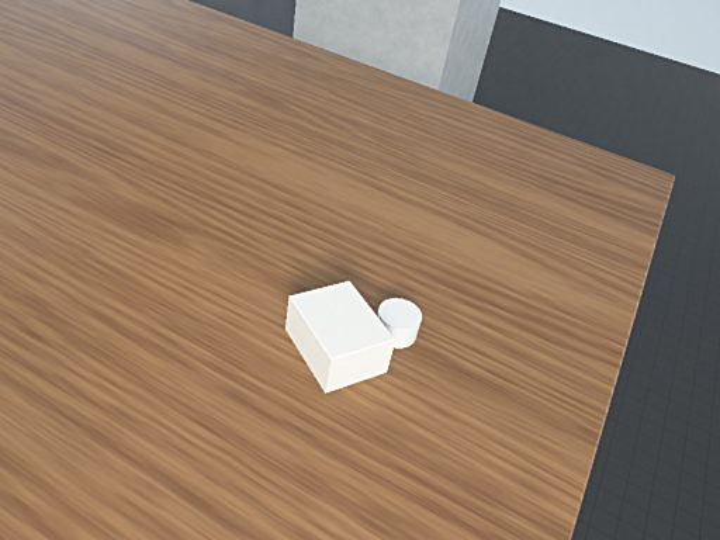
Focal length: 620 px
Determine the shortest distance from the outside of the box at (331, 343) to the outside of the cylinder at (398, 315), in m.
0.014

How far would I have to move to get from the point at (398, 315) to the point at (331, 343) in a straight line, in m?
0.087

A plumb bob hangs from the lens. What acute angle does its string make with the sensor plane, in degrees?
38

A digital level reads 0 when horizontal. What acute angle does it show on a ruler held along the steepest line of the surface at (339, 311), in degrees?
0

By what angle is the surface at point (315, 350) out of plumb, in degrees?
1

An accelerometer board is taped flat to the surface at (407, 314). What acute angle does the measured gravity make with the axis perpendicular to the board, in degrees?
0

